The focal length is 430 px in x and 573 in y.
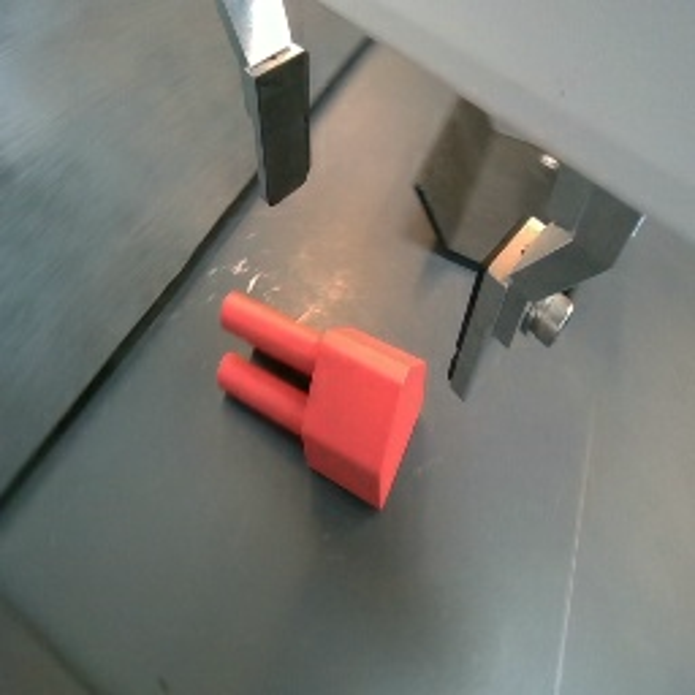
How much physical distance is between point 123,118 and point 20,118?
0.053 m

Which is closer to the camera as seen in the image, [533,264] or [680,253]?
[533,264]

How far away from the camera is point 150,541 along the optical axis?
0.654 ft

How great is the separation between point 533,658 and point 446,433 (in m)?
0.084

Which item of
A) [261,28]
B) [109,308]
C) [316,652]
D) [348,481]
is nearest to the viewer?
[261,28]

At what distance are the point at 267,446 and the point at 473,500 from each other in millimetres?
106

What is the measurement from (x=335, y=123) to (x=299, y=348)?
0.220 meters

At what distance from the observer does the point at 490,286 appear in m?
0.105

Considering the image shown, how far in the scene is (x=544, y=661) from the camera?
0.175m

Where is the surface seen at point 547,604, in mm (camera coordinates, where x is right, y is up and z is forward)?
(91, -84, 185)

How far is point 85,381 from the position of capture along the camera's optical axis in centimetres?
23.0

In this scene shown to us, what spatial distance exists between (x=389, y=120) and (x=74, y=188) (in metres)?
0.245

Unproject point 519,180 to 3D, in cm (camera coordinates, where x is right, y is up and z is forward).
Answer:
(13.4, 9.5, 31.4)

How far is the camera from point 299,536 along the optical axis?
200mm

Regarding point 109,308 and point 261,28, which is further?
point 109,308

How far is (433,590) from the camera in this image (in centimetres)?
18.9

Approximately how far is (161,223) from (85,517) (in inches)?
5.35

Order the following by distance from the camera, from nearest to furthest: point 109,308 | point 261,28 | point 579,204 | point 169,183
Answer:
point 579,204
point 261,28
point 109,308
point 169,183

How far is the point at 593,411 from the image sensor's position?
23.0 cm

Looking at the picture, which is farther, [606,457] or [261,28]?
[606,457]

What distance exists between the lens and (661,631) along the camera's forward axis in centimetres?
18.0

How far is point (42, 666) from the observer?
165 mm

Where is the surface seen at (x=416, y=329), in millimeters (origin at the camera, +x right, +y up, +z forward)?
(47, 9, 258)
